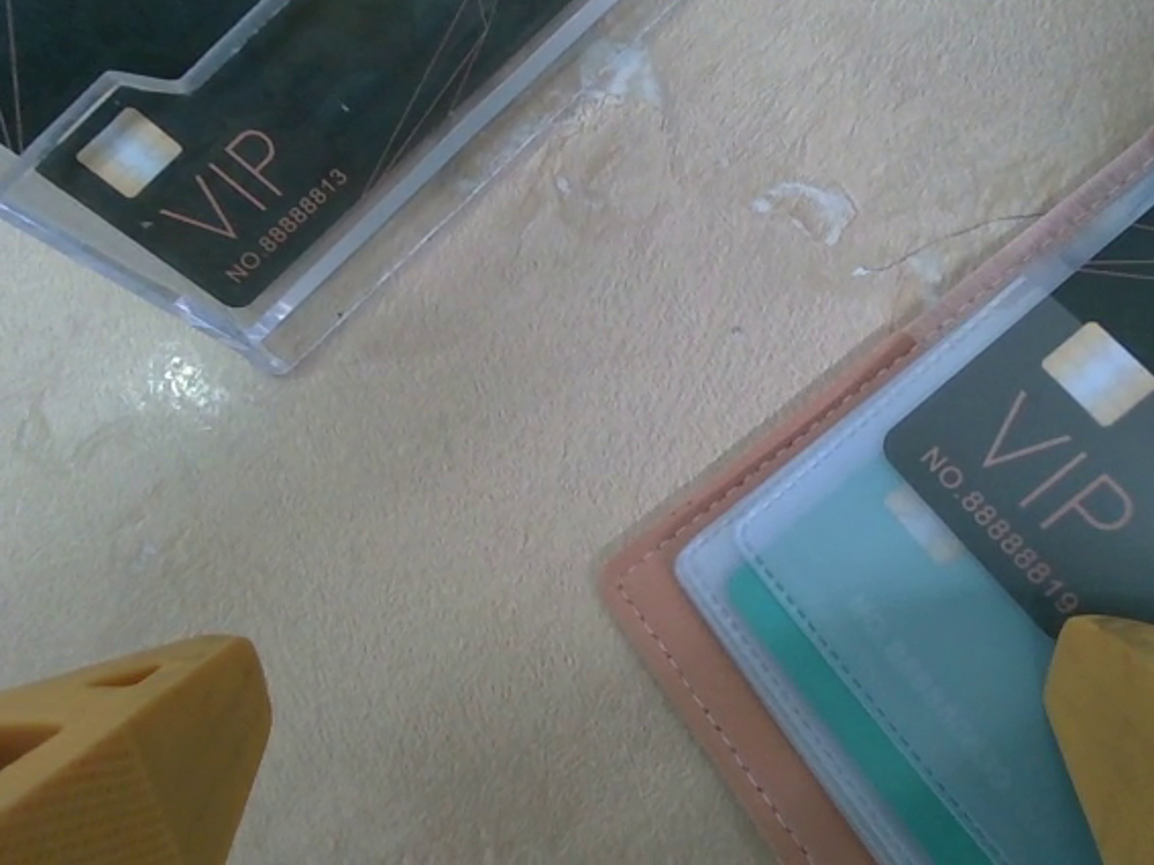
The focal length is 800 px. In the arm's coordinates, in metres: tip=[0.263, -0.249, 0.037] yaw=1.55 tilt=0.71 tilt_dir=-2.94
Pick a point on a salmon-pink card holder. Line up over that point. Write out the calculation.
Salmon-pink card holder: at (682, 631)
Going straight down, the gripper lands at: (677, 644)
Offset right in the image ≈ 0.001 m
Offset up in the image ≈ 0.001 m
Image right, in the arm's axes = (cos(yaw), sin(yaw)) = (cos(1.55), sin(1.55)) = (0.021, 1.000)
Image up, in the arm's axes = (-sin(yaw), cos(yaw)) = (-1.000, 0.021)
Move = offset right · image right + offset up · image up = 0.001 · (0.021, 1.000) + 0.001 · (-1.000, 0.021) = (-0.001, 0.001) m
Target = tip + move = (0.263, -0.249) + (-0.001, 0.001) = (0.262, -0.248) m
Length of the move = √((-0.001)² + 0.001²) = 0.001 m
Lined up before the move (within 0.02 m)? 0.001 < 0.02, so yes
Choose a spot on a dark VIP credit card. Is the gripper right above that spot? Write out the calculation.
Dark VIP credit card: at (1140, 438)
Going straight down, the gripper lands at: (677, 644)
Offset right in the image ≈ 0.059 m
Offset up in the image ≈ 0.026 m
Image right, in the arm's axes = (cos(yaw), sin(yaw)) = (cos(1.55), sin(1.55)) = (0.021, 1.000)
Image up, in the arm's axes = (-sin(yaw), cos(yaw)) = (-1.000, 0.021)
Move = offset right · image right + offset up · image up = 0.059 · (0.021, 1.000) + 0.026 · (-1.000, 0.021) = (-0.025, 0.060) m
Target = tip + move = (0.263, -0.249) + (-0.025, 0.060) = (0.238, -0.189) m
Length of the move = √((-0.025)² + 0.060²) = 0.065 m
Lined up (within 0.02 m)? 0.065 ≥ 0.02, so no
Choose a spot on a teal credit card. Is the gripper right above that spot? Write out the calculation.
Teal credit card: at (855, 731)
Going straight down, the gripper lands at: (677, 644)
Offset right in the image ≈ 0.024 m
Offset up in the image ≈ -0.009 m
Image right, in the arm's axes = (cos(yaw), sin(yaw)) = (cos(1.55), sin(1.55)) = (0.021, 1.000)
Image up, in the arm's axes = (-sin(yaw), cos(yaw)) = (-1.000, 0.021)
Move = offset right · image right + offset up · image up = 0.024 · (0.021, 1.000) + (-0.009) · (-1.000, 0.021) = (0.010, 0.024) m
Target = tip + move = (0.263, -0.249) + (0.010, 0.024) = (0.273, -0.225) m
Length of the move = √(0.010² + 0.024²) = 0.026 m
Lined up (within 0.02 m)? 0.026 ≥ 0.02, so no
